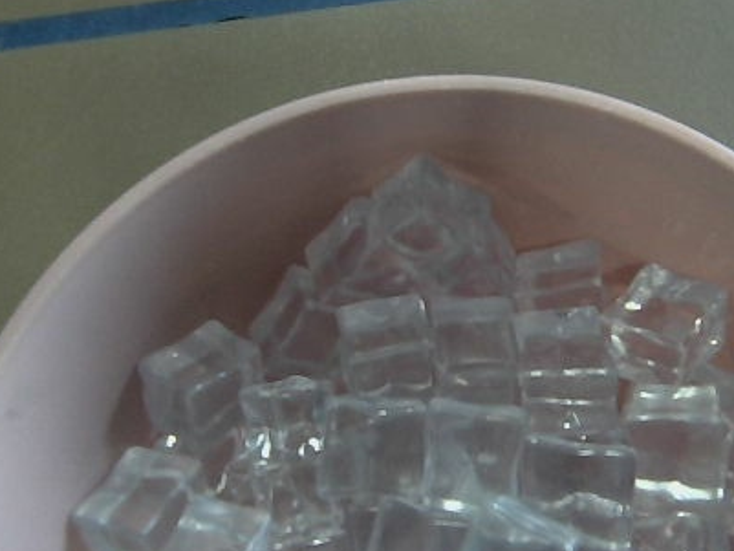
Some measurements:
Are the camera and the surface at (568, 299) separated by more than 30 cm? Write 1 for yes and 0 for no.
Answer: 0
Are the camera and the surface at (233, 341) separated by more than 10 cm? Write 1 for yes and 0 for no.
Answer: 1
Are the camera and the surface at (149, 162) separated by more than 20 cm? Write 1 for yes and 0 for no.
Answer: 1
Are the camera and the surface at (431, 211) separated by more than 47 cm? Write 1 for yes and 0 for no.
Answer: 0
